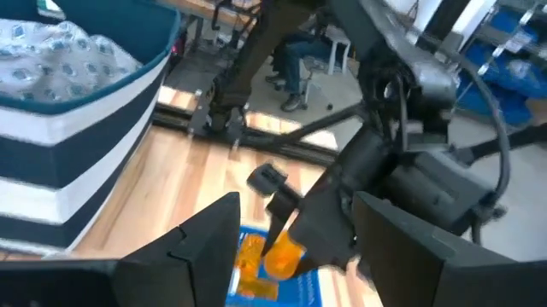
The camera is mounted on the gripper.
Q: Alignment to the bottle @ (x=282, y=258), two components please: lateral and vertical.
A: 0.2 cm left and 17.9 cm down to line up with the bottle @ (x=282, y=258).
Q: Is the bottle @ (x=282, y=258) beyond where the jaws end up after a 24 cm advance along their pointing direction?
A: No.
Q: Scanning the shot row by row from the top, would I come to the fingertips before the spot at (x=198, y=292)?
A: Yes.
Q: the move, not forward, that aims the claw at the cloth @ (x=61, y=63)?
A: 29.0 cm left and 4.8 cm up, then it's aligned.
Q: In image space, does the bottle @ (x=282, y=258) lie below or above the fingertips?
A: In the photo, the bottle @ (x=282, y=258) is below the fingertips.
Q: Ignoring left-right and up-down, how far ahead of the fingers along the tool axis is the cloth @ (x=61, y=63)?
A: Around 28.0 cm to go.
